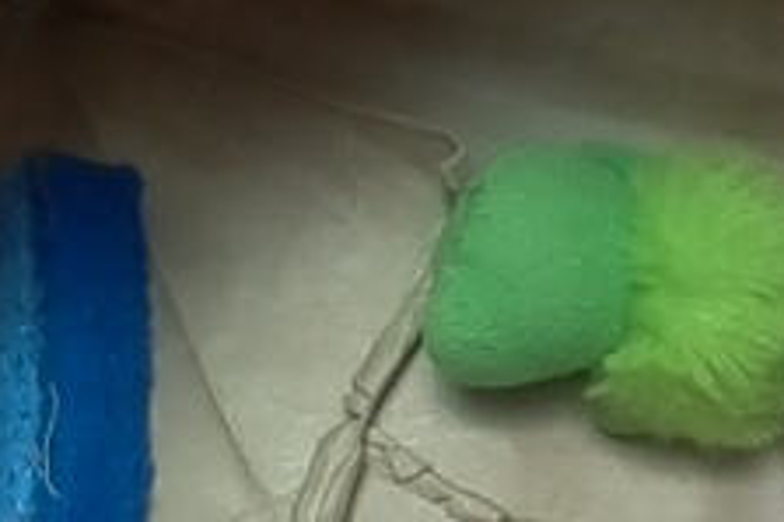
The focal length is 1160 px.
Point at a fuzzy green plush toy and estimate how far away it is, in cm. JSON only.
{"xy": [684, 282], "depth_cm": 16.1}
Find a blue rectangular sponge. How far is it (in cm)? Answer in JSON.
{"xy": [54, 404], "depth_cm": 17.3}
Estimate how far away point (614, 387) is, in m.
0.168
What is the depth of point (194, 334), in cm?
19.9
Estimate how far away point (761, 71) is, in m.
0.187
